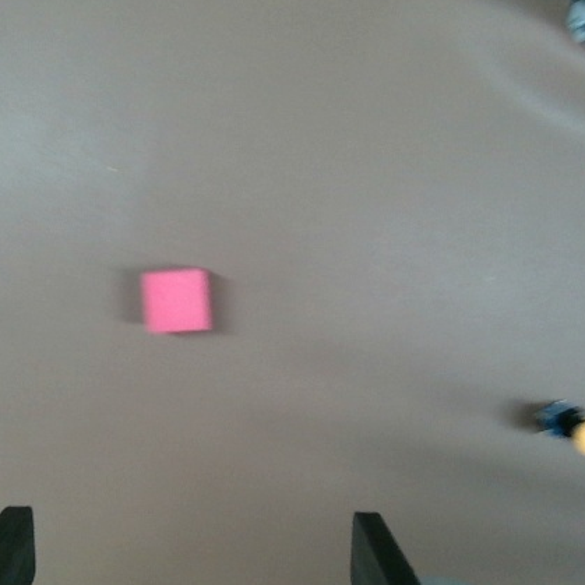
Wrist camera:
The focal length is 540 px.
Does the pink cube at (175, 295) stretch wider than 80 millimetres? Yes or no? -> no
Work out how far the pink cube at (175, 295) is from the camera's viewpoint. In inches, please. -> 21.3 inches
